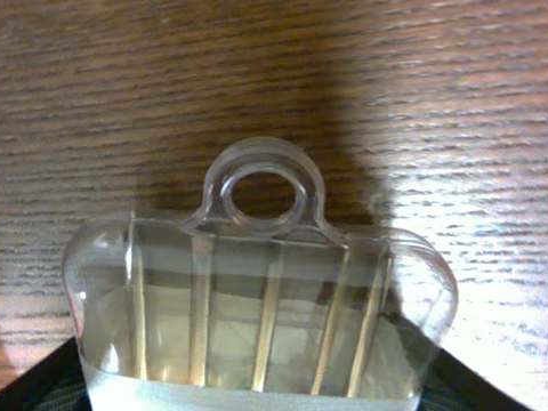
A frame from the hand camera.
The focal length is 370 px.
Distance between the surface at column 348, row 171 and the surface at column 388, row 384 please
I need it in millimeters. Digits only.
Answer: 42
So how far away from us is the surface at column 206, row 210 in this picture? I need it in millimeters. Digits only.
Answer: 79
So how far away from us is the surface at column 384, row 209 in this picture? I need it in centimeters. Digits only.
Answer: 8.4
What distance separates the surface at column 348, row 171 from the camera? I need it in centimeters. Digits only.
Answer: 7.9
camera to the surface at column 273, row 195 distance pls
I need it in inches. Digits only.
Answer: 3.2
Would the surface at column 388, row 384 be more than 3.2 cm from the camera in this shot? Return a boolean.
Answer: true
